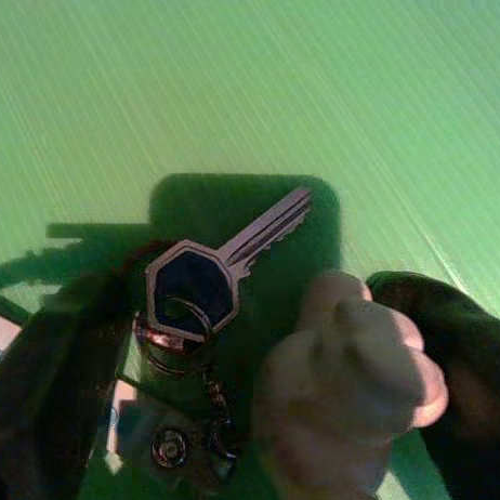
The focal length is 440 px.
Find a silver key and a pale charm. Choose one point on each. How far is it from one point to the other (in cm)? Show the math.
Silver key: at (197, 275), depth: about 9.4 cm
Pale charm: at (339, 379), depth: about 7.0 cm
Difference in the image plane: about 2.9 cm
Depth difference = 9.4 - 7.0 = 2.4 cm
Distance = sqrt(difference in the image plane^2 + depth difference^2) = sqrt(2.9^2 + 2.4^2) = 3.8 cm
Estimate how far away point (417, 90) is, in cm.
11.5
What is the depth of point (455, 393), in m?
0.072
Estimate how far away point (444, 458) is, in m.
0.075
